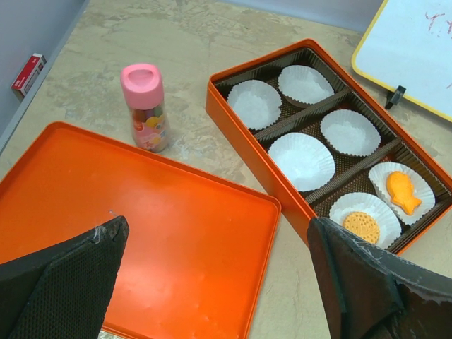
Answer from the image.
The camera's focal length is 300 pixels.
### Which way should a wrist camera swing, left or right, to re-center its view from the white paper cup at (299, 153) to the pink-capped bottle at (141, 80)?
left

### The pink-capped bottle at (141, 80) would fall on which page of a book spread, left or right, if the image is printed mirrored?
right

### To reach the orange cookie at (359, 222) from the image centre, should the gripper move towards or away from the image's left edge?
away from

### If the robot collected items in top-down order as shown in the photo, which of the white paper cup or the orange cookie would be collected later?
the orange cookie

### Taking image rows numbered from the top, is the row of the pink-capped bottle at (141, 80) minus the row of the white paper cup negative or positive?
negative

